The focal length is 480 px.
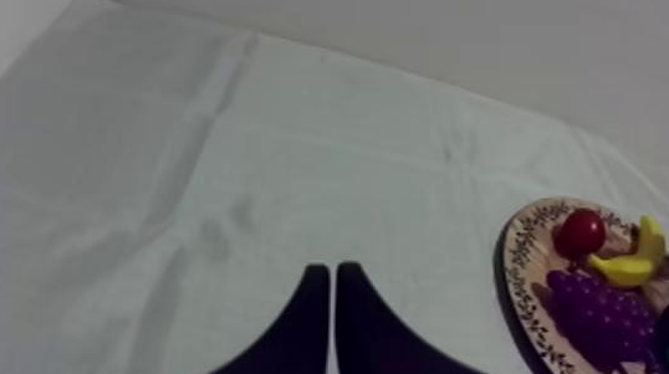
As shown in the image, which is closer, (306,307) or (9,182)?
(306,307)

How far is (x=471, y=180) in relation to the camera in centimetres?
52.3

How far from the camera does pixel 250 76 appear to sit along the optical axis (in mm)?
559

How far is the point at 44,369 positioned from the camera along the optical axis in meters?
0.24

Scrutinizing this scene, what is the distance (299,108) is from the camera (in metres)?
0.53

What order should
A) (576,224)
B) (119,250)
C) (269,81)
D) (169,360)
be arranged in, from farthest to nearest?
(269,81) → (576,224) → (119,250) → (169,360)

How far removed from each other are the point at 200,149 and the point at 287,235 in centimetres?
12.3

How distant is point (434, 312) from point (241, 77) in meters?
0.35

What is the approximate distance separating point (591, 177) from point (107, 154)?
621 mm

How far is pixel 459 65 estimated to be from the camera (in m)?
0.68

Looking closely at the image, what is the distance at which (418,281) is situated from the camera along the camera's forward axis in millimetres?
390

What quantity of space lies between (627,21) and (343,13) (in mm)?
447

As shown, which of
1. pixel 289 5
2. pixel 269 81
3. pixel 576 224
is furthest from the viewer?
pixel 289 5

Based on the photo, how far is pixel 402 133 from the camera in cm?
55.7

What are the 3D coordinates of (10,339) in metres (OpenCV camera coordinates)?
(-0.205, 0.098, 0.243)

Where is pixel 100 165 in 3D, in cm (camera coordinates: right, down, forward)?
(-20.2, -1.8, 38.0)

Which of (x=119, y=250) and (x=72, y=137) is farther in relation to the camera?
(x=72, y=137)

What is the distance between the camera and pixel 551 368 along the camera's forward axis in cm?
32.8

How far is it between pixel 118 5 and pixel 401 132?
1.443ft

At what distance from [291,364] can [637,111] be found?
2.788ft

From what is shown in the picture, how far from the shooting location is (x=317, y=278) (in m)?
0.11

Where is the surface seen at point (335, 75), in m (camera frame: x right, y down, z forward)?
(0.001, -0.146, 0.618)

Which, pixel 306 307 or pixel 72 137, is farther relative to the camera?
pixel 72 137
